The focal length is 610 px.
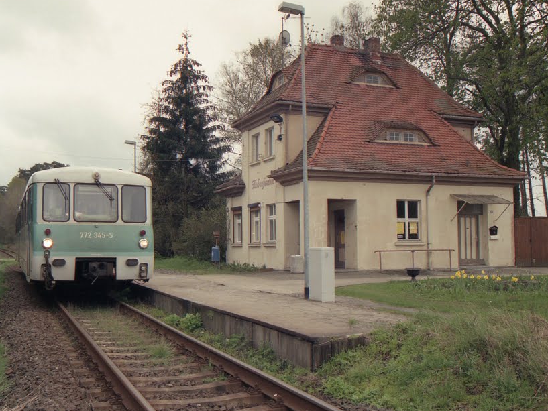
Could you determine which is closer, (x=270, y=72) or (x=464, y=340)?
(x=464, y=340)

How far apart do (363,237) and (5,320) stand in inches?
530

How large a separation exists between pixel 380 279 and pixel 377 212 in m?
4.71

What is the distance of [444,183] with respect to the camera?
78.9 ft

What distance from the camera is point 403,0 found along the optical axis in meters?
31.5

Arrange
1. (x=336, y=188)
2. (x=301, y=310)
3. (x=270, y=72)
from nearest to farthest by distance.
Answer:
(x=301, y=310), (x=336, y=188), (x=270, y=72)

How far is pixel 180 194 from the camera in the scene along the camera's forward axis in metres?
38.8

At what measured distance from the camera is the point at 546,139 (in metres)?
27.5

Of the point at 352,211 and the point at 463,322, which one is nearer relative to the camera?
the point at 463,322

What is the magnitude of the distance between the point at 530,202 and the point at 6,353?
5186cm

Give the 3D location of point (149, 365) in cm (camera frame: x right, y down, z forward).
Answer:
(-171, 219, 826)

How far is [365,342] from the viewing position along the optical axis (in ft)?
26.6

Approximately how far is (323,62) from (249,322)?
773 inches

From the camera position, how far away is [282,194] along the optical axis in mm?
23541

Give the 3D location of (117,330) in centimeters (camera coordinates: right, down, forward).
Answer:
(-292, 233, 1119)

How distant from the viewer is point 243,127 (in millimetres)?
27736

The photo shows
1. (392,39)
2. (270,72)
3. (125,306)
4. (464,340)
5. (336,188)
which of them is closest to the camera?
(464,340)

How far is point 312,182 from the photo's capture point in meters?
21.9

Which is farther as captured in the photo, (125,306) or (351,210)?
(351,210)

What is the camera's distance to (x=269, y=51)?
40843 mm

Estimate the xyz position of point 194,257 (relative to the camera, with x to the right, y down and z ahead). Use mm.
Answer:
(-3949, 2608, 30145)

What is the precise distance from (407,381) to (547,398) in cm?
156

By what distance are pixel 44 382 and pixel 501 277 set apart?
12045mm
